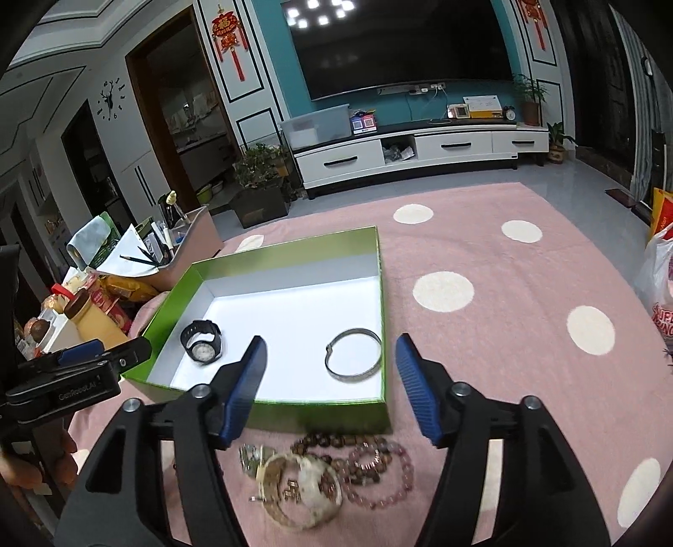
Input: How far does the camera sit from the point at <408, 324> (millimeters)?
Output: 259
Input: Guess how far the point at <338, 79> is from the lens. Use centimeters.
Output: 150.5
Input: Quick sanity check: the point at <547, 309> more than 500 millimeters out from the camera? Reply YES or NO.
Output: NO
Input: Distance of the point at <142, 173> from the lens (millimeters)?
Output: 2034
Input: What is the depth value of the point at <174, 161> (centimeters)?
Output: 214.8
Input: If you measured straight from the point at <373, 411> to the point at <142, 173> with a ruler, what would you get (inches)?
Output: 118.1
